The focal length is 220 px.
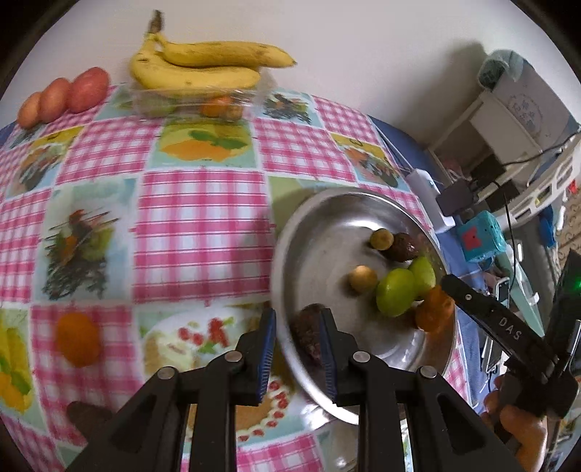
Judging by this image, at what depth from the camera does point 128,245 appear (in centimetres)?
14.8

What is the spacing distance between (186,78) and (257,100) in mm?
92

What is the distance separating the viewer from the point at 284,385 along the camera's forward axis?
15.5 centimetres

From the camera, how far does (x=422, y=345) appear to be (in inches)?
8.55

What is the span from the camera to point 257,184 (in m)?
0.211

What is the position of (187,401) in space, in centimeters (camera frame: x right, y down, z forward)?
(-3.9, 5.4, 6.2)

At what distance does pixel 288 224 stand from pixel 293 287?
0.052m

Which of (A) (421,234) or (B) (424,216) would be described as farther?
(B) (424,216)

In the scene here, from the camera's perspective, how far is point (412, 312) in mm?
231

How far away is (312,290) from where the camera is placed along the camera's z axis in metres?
0.194

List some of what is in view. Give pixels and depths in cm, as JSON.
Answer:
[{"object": "small brown round fruit", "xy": [363, 278], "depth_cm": 19.9}, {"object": "steel bowl", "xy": [287, 232], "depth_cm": 17.0}, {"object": "bench", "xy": [199, 218], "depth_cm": 17.9}, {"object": "dark date", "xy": [307, 334], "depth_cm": 15.3}]

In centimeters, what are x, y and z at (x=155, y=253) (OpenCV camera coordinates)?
(-11.2, -0.2, 15.6)

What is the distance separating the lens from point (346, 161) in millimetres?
282

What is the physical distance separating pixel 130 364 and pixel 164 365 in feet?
0.095

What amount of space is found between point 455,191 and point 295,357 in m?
0.336

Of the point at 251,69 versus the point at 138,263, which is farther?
the point at 251,69

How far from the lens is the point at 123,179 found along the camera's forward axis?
16.0cm

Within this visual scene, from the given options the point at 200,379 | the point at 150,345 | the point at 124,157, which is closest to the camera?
the point at 200,379
